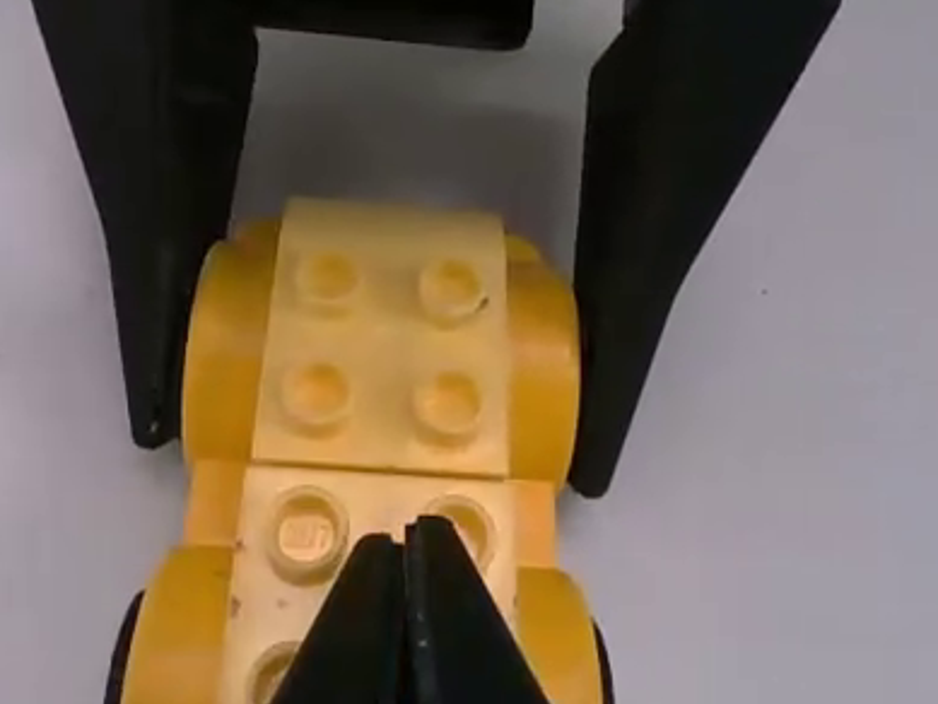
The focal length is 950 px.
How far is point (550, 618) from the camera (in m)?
0.112
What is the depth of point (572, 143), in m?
0.192
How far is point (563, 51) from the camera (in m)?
0.205
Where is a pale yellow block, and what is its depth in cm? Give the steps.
Position in the image: (384, 377)
Edge pixels: (266, 329), (506, 348)
Apparent size = √((506 − 266)² + (348 − 329)²) = 241 px
True size ≈ 3.1 cm
Depth = focal length × true size / apparent size = 950 × 3.1 / 241 = 12.2 cm
